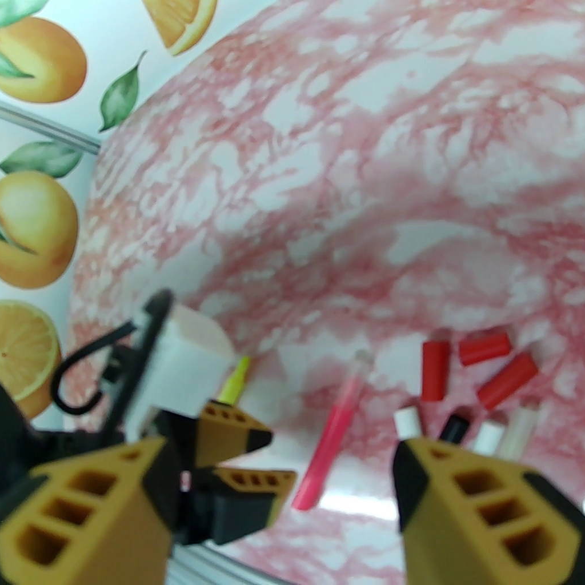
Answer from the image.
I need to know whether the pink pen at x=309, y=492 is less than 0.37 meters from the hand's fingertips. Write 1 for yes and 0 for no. 1
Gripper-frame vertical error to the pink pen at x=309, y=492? Move the gripper 0.172 meters down.
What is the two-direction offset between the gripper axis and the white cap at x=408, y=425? Go 0.073 meters right and 0.096 meters down.
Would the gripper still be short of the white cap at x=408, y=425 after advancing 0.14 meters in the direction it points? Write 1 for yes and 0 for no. 0
